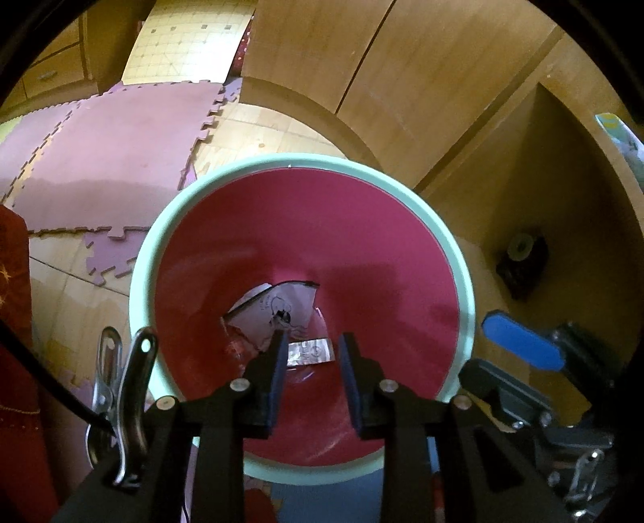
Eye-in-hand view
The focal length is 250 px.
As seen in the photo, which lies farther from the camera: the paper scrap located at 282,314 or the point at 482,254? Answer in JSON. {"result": "point at 482,254"}
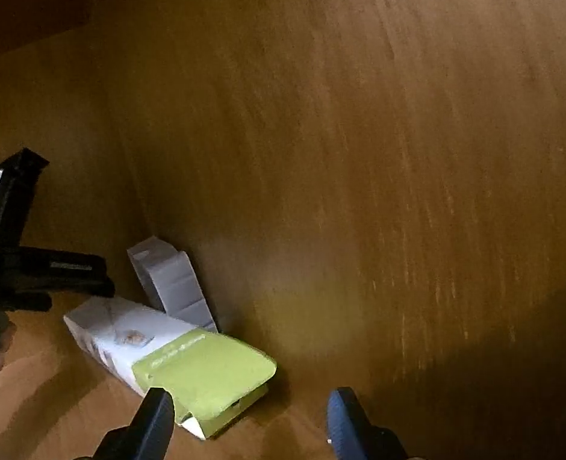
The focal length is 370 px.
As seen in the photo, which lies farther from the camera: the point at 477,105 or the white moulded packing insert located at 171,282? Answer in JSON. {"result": "white moulded packing insert located at 171,282"}
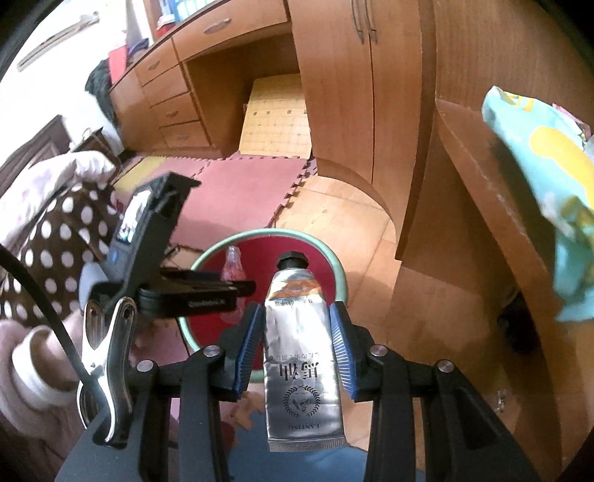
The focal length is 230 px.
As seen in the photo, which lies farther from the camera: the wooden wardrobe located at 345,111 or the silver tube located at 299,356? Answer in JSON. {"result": "wooden wardrobe"}
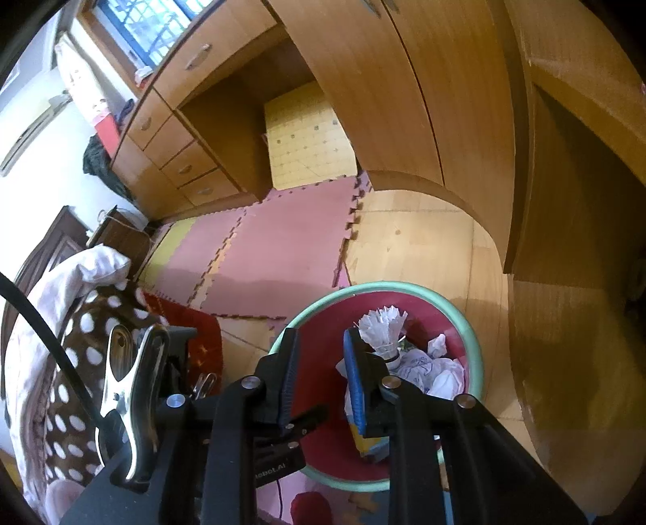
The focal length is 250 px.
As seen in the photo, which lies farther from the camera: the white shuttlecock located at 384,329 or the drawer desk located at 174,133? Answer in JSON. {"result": "drawer desk"}
